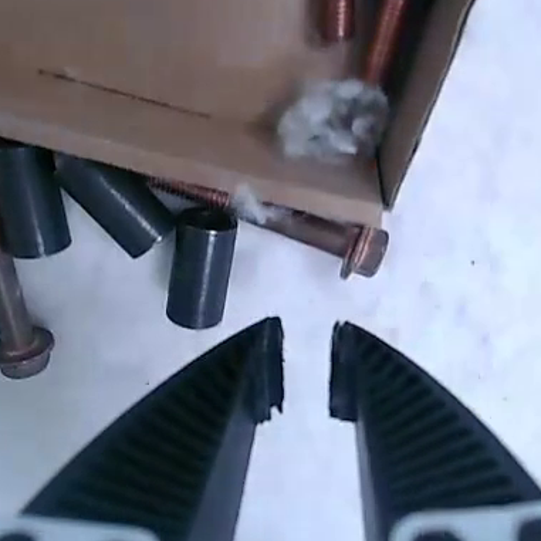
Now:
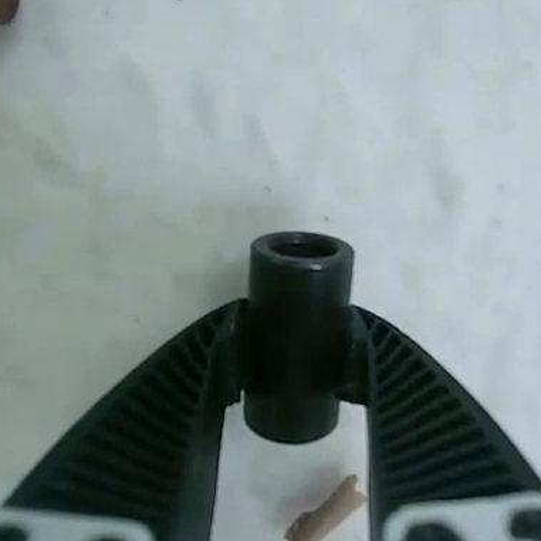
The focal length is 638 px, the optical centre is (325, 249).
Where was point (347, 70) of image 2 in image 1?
[538, 316]
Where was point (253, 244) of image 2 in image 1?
hidden
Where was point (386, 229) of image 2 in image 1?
[523, 401]
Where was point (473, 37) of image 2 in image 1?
out of view
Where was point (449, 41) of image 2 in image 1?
out of view
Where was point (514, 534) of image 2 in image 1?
on the gripper
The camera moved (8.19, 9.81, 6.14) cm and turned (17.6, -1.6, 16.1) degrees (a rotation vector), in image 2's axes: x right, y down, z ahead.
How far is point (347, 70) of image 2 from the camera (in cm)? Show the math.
Same point in image 1: (538, 316)
Lens distortion: small
With the camera's turn undone = (538, 316) rotated by (-17.6, 1.6, -16.1) degrees = (613, 454)
Parallax in y = 454 - 70 = 384 px
Pixels from centre = 454 - 249 = 205 px
Depth = (focal length × move down - pixels from centre × move ahead) / parallax = (638 × 9.81 - 205 × 6.14) / 384 = (6258.78 - 1258.7) / 384 = 5000.08 / 384 = 13.0 cm
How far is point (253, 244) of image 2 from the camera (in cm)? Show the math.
Same point in image 1: hidden, so can't triangulate
Depth by eye ≈ 11.6 cm
